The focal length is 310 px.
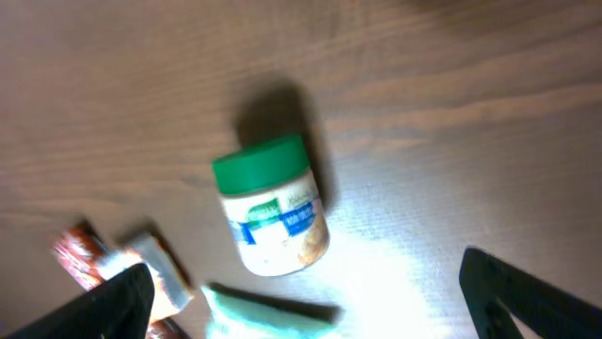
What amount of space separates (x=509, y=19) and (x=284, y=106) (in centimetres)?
16.0

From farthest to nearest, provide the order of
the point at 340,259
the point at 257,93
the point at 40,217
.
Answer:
the point at 40,217
the point at 340,259
the point at 257,93

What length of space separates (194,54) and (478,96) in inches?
8.36

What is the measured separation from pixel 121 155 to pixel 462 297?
0.32 m

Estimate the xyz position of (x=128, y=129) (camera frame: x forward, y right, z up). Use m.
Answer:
(0.267, -0.150, 0.034)

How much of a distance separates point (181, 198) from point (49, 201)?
0.15 meters

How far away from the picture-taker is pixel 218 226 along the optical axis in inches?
10.85

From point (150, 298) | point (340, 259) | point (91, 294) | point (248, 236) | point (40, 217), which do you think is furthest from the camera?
point (40, 217)

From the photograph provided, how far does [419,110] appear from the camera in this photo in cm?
21.9

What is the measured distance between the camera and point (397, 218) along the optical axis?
0.798 feet

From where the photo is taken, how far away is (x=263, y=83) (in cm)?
23.5

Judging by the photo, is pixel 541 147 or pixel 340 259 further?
pixel 340 259

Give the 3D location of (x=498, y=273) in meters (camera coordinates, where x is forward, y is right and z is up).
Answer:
(0.076, 0.050, -0.026)

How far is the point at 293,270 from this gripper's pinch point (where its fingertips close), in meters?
0.10

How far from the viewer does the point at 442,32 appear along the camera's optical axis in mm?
204

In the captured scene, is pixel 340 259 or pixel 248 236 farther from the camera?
pixel 340 259

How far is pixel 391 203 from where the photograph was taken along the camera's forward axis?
0.24 meters

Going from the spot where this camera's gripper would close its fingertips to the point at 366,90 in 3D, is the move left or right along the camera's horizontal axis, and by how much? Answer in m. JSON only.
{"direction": "right", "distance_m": 0.050}

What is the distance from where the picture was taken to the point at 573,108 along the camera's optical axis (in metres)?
0.20

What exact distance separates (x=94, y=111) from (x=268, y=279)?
0.711 feet

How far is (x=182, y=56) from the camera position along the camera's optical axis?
24.1cm

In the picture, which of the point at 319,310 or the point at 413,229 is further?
the point at 319,310

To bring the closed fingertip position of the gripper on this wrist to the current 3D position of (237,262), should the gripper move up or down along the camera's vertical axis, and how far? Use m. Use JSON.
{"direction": "down", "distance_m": 0.052}

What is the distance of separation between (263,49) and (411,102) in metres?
0.12

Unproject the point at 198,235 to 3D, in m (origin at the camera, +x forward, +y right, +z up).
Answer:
(0.282, -0.093, -0.063)

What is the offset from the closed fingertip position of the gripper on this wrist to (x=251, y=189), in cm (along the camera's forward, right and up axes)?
(9.0, -2.8, 2.2)

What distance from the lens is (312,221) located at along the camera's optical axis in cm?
19.7
